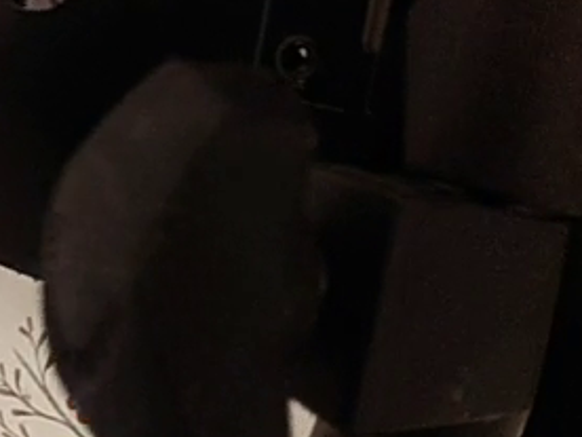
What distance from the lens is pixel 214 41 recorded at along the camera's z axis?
0.112m

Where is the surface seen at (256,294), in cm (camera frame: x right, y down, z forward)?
(-0.2, 0.5, 4.3)

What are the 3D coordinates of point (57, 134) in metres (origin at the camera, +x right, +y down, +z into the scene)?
(-0.042, -0.015, 0.123)

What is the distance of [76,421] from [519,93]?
14.9 cm

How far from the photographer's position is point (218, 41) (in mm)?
111

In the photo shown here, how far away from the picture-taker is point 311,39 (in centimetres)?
10.6

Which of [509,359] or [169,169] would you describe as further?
[509,359]

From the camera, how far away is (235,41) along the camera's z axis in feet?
0.362

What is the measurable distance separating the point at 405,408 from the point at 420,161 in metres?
0.021

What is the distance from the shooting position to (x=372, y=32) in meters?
0.102

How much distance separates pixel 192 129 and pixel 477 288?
2.8cm

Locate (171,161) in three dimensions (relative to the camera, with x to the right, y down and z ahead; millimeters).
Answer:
(-7, -3, 41)

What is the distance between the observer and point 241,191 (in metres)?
0.042

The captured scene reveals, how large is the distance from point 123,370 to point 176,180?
12 millimetres

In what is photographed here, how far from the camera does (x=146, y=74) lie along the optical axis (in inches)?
4.58

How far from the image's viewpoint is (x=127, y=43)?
117 mm

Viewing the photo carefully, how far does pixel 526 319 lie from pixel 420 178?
0.62 inches

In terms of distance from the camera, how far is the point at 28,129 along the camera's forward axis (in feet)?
0.411
